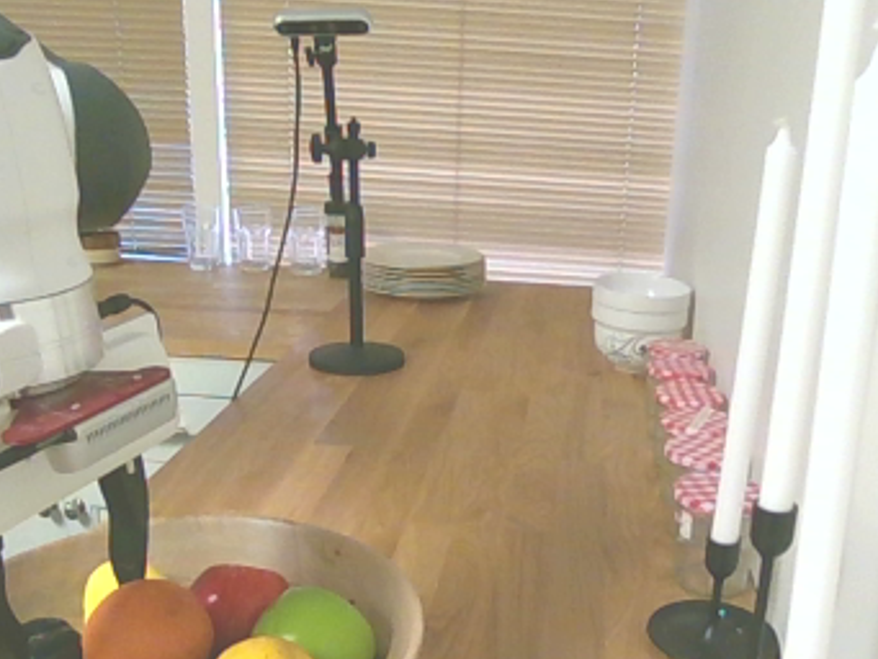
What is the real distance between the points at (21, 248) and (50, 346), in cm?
5.1
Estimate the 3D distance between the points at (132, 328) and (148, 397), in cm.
4.4
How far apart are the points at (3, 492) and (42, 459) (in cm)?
2.8
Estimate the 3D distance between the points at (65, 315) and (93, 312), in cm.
2.6
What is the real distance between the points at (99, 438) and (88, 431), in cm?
1.0
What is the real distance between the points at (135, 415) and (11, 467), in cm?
8.9
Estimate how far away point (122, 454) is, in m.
0.61
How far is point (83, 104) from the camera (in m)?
0.59
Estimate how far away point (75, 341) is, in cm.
53.2
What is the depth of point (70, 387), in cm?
54.9
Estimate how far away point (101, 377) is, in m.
0.59
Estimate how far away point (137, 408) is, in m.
0.61
